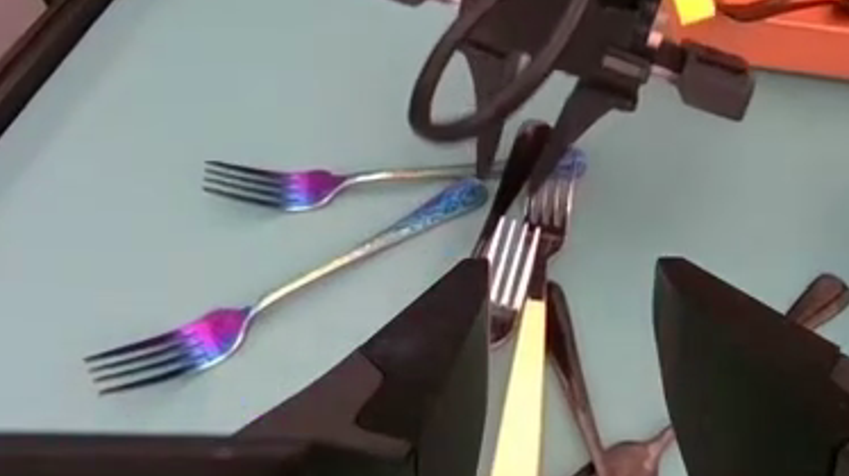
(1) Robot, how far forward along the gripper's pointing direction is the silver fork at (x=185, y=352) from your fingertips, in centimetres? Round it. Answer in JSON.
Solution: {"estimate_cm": 19}
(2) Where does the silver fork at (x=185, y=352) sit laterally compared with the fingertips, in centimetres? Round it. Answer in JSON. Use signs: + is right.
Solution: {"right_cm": -16}
